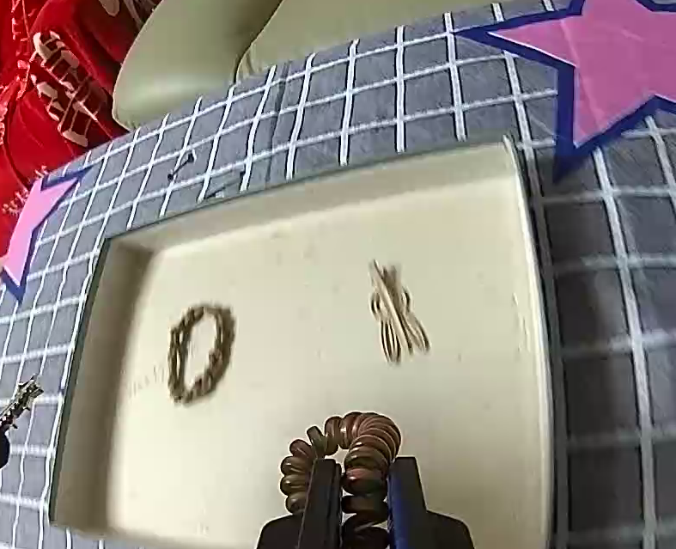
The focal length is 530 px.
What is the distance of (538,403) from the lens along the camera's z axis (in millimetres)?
199

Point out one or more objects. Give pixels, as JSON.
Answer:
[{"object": "brown beaded bracelet", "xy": [201, 350]}, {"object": "bronze coil hair tie", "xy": [355, 478]}]

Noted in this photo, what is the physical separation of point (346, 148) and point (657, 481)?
270 millimetres

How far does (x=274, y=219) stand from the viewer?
1.104 ft

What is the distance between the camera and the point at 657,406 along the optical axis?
19.5cm

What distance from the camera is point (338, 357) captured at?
0.890ft

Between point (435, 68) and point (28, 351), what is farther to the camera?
point (28, 351)

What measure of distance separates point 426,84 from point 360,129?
56mm

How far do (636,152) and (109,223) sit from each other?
0.41 m

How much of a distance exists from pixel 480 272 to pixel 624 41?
0.20 meters

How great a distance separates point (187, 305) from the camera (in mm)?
337

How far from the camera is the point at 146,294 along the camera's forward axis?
0.36 meters

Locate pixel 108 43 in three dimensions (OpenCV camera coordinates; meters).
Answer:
(-0.399, -0.415, 0.804)

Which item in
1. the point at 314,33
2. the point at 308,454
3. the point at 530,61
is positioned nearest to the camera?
the point at 308,454

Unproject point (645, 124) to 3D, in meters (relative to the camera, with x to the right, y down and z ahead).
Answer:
(0.176, -0.093, 0.263)

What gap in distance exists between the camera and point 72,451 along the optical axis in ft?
0.98

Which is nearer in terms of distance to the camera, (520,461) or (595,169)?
(520,461)

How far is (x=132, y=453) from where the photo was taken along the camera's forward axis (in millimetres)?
303
